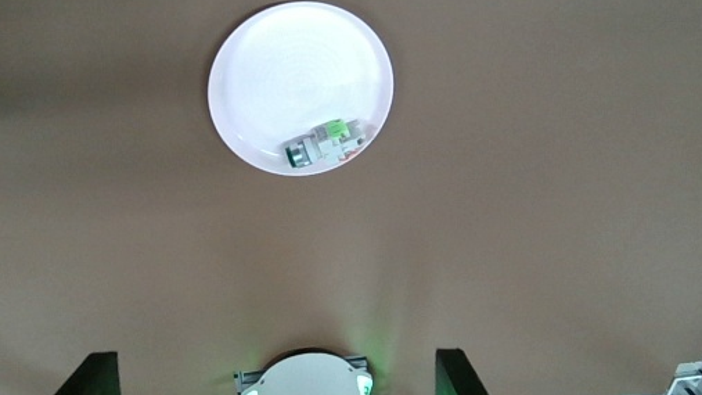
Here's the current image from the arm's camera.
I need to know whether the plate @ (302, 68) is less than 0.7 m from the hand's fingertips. Yes.
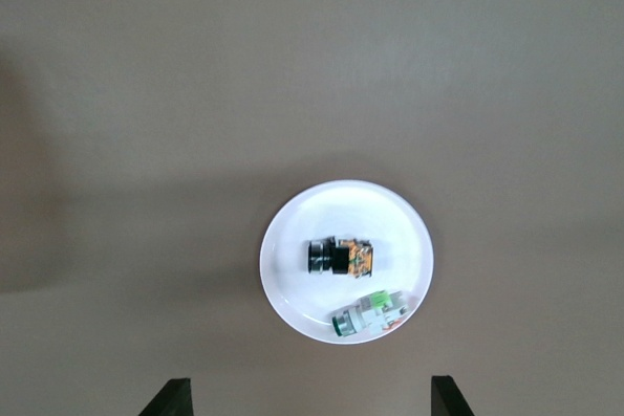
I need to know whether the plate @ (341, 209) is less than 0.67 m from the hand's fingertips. Yes.
